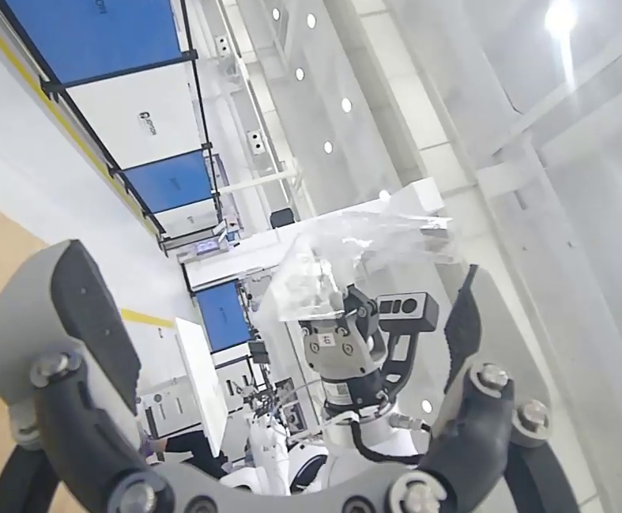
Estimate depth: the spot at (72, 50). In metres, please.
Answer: about 2.309 metres
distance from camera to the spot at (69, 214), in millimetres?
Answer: about 2350 millimetres
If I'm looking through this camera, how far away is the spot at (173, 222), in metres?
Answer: about 5.677 metres
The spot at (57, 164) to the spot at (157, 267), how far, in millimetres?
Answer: about 2802 millimetres
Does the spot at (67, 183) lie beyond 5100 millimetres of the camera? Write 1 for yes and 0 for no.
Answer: 0
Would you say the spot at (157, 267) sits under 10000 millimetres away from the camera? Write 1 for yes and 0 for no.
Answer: 1
